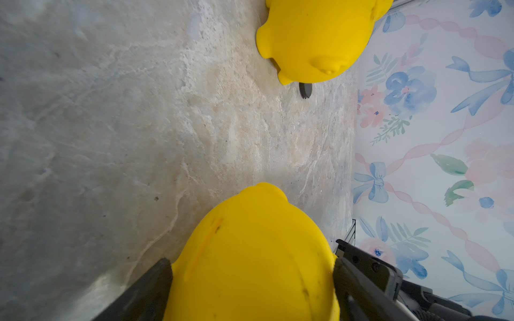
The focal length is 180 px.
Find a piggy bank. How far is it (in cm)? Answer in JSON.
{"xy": [314, 36], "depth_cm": 15.2}
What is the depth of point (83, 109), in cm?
8.7
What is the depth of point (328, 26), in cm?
14.5
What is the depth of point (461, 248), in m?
0.541
